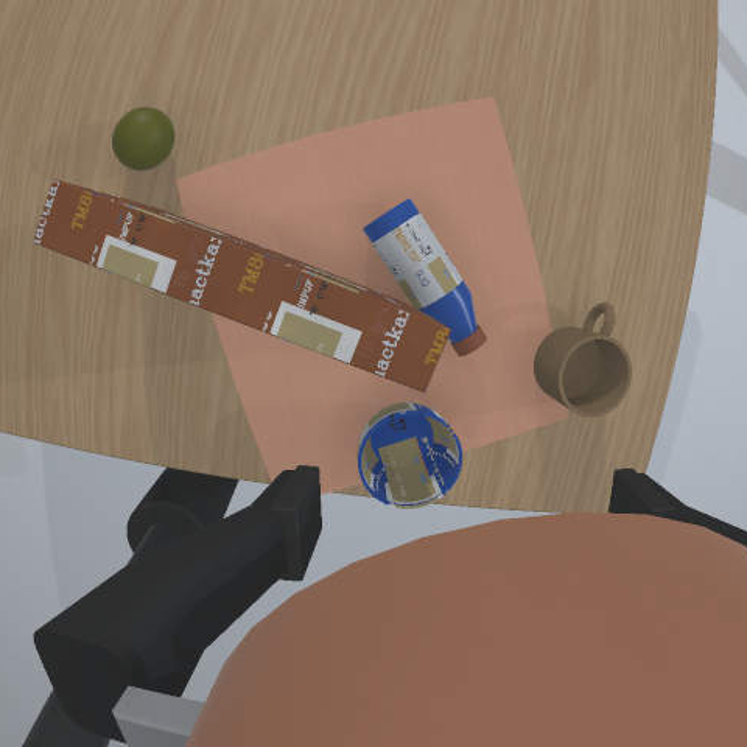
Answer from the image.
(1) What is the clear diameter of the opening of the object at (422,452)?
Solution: 8.2 cm.
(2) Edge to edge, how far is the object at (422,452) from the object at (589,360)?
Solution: 9.8 cm.
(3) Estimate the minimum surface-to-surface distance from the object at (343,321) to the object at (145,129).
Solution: 3.0 cm.
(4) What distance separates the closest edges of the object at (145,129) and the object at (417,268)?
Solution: 18.3 cm.
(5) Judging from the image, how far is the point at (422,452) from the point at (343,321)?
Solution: 23.9 cm.
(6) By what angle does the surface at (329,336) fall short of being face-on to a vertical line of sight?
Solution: 0 degrees.
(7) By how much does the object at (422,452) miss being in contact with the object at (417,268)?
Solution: 5.2 cm.
